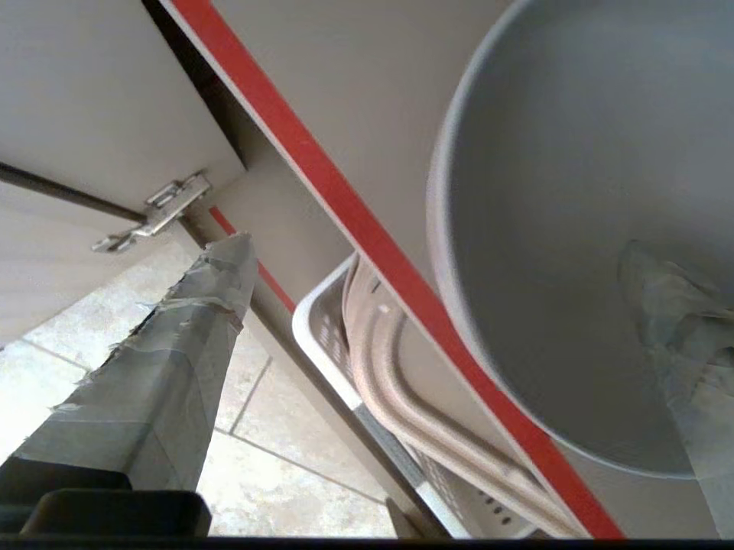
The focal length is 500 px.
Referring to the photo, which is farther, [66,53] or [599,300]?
[66,53]

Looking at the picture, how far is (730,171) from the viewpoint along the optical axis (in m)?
0.119

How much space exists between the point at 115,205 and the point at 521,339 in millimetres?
379

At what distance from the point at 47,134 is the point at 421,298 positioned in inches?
8.52

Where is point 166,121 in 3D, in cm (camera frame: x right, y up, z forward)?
(-12.9, 9.9, 33.0)

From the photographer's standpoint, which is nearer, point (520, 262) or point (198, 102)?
point (520, 262)

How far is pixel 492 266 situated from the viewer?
10.6 cm

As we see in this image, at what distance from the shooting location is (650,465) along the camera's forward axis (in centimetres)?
9.5

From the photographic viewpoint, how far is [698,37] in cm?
11.0

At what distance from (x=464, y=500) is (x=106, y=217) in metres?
0.371

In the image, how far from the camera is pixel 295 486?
2.119 feet

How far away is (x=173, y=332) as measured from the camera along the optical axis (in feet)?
0.311

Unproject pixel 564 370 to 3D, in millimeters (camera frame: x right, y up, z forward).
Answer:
(43, -21, 104)

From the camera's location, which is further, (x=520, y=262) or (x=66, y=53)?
(x=66, y=53)

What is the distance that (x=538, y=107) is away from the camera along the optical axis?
4.37 inches

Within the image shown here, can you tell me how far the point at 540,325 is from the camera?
10.7cm

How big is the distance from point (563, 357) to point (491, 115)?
55mm

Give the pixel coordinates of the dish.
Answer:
(634, 153)
